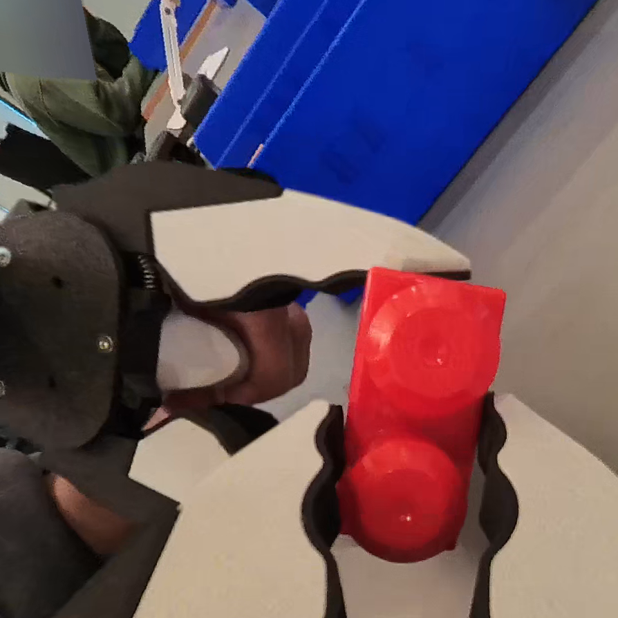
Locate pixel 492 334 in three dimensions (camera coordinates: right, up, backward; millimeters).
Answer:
(37, -5, -108)

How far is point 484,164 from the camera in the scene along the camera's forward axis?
13.72 inches

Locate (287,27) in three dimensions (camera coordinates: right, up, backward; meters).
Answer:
(-0.005, 0.204, -0.507)

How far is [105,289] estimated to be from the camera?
18.4 cm

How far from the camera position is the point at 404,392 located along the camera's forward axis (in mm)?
107

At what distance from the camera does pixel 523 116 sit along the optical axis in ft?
1.12

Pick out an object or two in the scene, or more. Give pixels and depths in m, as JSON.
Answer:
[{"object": "top block", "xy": [430, 353], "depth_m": 0.106}]

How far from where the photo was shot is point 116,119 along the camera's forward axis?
211.4 cm

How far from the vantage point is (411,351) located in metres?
0.11

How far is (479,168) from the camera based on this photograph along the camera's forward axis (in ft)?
1.15

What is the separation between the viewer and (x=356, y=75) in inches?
12.67
